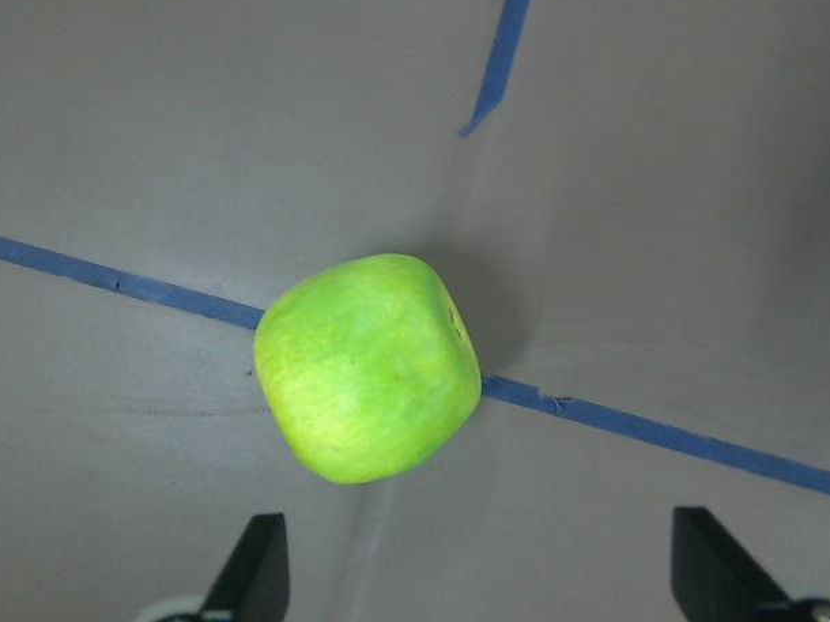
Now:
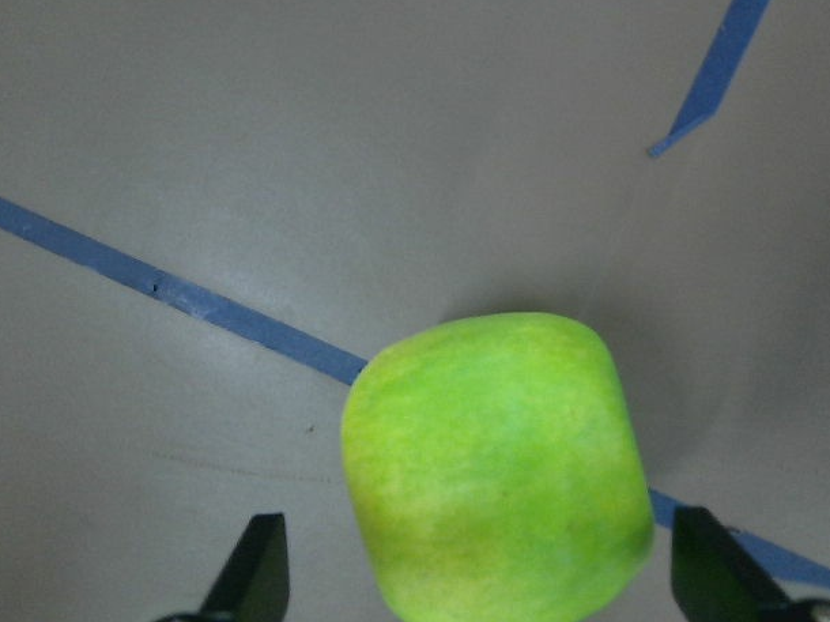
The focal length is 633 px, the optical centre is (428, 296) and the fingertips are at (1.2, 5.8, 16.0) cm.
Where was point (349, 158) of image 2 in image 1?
[248, 167]
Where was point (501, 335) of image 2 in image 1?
[349, 268]
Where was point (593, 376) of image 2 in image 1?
[408, 283]
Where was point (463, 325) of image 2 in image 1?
[330, 268]
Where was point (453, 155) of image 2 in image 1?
[323, 154]
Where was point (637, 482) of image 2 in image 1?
[442, 346]
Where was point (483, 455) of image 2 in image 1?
[336, 341]
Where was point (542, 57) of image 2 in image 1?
[374, 74]
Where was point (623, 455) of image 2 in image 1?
[430, 329]
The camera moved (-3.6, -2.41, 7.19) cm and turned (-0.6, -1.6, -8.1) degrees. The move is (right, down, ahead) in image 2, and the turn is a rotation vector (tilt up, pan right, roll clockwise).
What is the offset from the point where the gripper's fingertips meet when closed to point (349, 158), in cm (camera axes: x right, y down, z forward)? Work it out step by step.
Match in image 1: (248, 167)
Lens distortion: small
Corrected for the turn = (248, 167) rotated by (0.6, 1.6, 8.1) degrees = (287, 138)
Parallax in x = 287 - 349 = -62 px
Pixels from centre = 287 - 428 = -141 px
Depth = (focal length * move right - pixels from centre * move ahead) / parallax = (633 * (-3.6) - (-141) * 7.19) / (-62) = (-2278.8 - (-1013.79)) / (-62) = -1265.01 / (-62) = 20.4 cm
Right of the camera = (x - centre x) * depth / focal length = (349 - 428) * 20.4 / 633 = -2.5 cm
Down from the camera = (y - centre y) * depth / focal length = (158 - 296) * 20.4 / 633 = -4.4 cm
From the fingertips = (right, down, depth) - fingertips = (-2.5, -4.4, 20.4) - (1.2, 5.8, 16.0) = (-3.7, -10.2, 4.4) cm
Between the fingers? no
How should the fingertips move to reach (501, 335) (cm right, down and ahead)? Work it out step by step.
Match in image 1: (349, 268)
Lens distortion: small
Corrected for the turn = (349, 268) rotated by (0.6, 1.6, 8.1) degrees = (372, 252)
Parallax in x = 372 - 501 = -129 px
Pixels from centre = 372 - 428 = -56 px
Depth = (focal length * move right - pixels from centre * move ahead) / parallax = (633 * (-3.6) - (-56) * 7.19) / (-129) = (-2278.8 - (-402.64)) / (-129) = -1876.16 / (-129) = 14.5 cm
Right of the camera = (x - centre x) * depth / focal length = (501 - 428) * 14.5 / 633 = 1.7 cm
Down from the camera = (y - centre y) * depth / focal length = (335 - 296) * 14.5 / 633 = 0.9 cm
From the fingertips = (right, down, depth) - fingertips = (1.7, 0.9, 14.5) - (1.2, 5.8, 16.0) = (0.5, -4.9, -1.5) cm
Between the fingers? no
